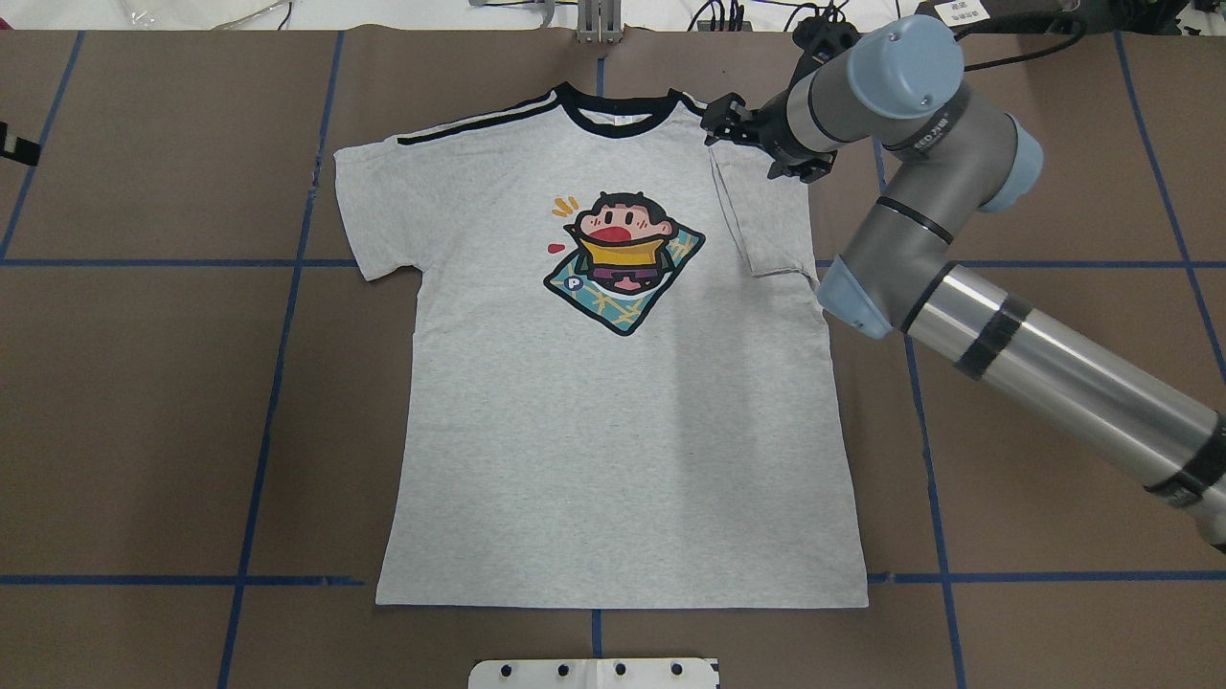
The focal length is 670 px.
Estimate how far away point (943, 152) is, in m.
0.56
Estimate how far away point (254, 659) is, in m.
0.72
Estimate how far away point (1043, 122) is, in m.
0.99
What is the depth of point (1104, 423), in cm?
51.3
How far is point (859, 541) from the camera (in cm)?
77.3
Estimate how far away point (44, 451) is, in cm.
79.7
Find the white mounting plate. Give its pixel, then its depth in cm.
(654, 673), 71.1 cm
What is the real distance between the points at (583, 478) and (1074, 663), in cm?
57.6
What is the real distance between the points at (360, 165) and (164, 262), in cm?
28.6
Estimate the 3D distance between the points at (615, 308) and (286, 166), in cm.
51.0
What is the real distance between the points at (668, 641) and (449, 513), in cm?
28.6
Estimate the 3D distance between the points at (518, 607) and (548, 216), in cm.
50.1
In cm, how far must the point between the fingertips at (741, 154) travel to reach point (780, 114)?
16.4
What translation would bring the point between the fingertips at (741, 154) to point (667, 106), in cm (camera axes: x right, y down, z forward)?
-8.0, -11.4, 15.6
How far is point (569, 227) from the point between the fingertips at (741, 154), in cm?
24.6
